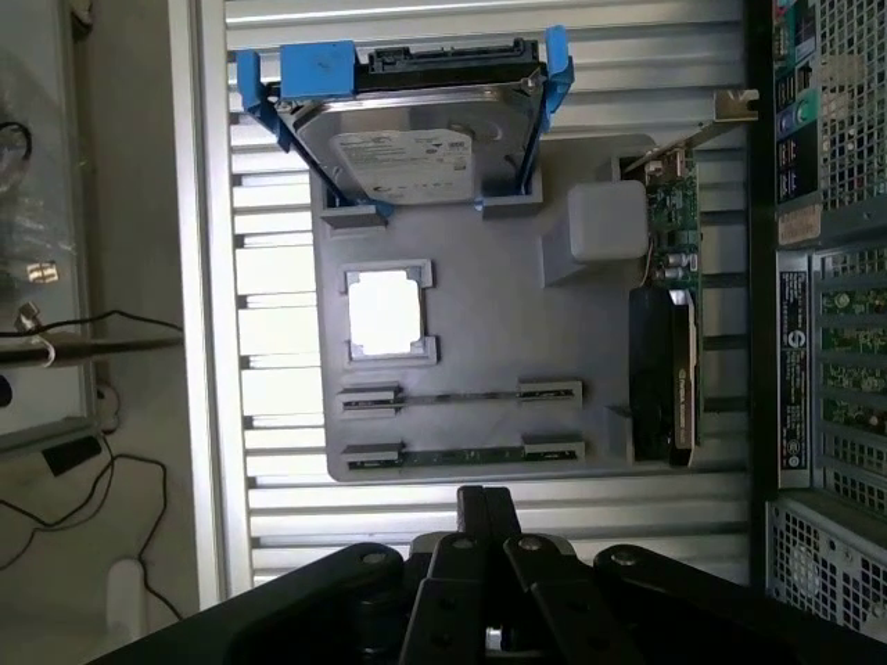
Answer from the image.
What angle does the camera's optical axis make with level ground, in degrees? around 87 deg
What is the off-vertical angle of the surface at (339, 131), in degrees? around 3 deg
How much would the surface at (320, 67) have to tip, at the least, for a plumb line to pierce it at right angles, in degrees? around 6 deg
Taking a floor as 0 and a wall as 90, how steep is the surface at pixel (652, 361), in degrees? around 82 deg
